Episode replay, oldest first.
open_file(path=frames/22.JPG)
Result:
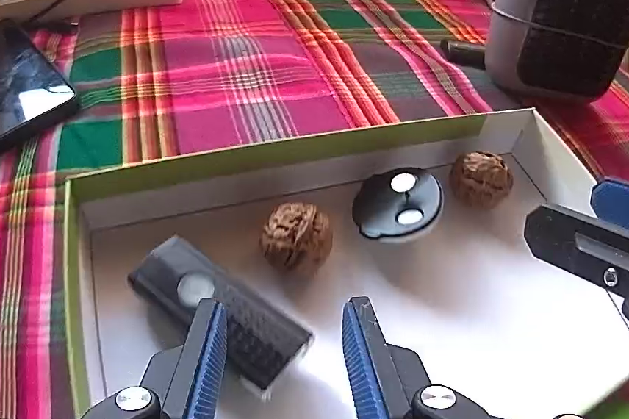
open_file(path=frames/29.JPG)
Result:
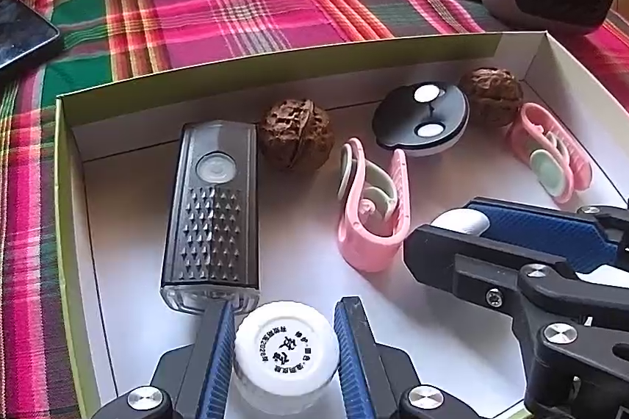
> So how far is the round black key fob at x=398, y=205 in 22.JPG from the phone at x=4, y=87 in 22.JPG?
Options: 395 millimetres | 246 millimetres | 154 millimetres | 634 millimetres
246 millimetres
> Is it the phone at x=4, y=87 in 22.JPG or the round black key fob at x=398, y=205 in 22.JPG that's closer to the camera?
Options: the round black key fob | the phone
the round black key fob
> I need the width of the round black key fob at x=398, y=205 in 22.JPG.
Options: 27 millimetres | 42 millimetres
42 millimetres
